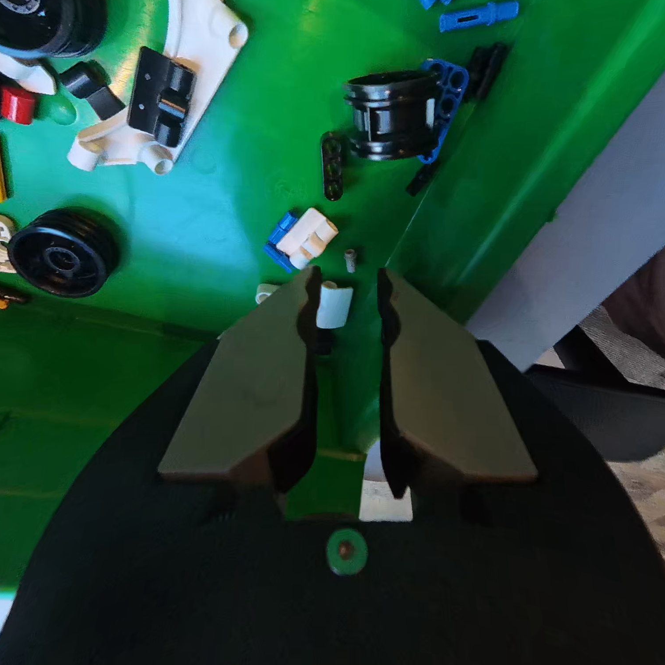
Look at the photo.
Prompt: From where this photo was taken, how far away is the green bin seen at (523, 155)?
Response: 97 millimetres

Prompt: Measure how far point (345, 502) and point (616, 109) are from each other.
Response: 168 millimetres

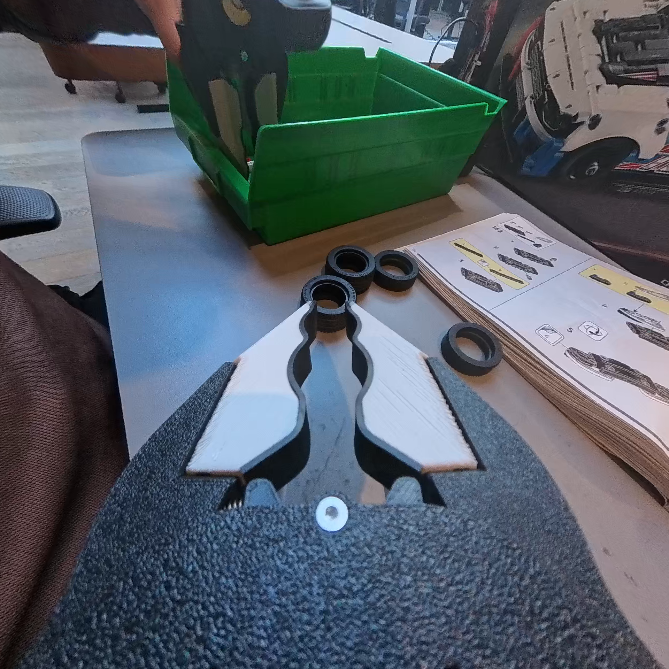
Prompt: From where this photo was taken, how far away is point (240, 486)?
Response: 62 millimetres

Prompt: Measure how far point (97, 3) and point (328, 122) are from each other.
Response: 223 millimetres

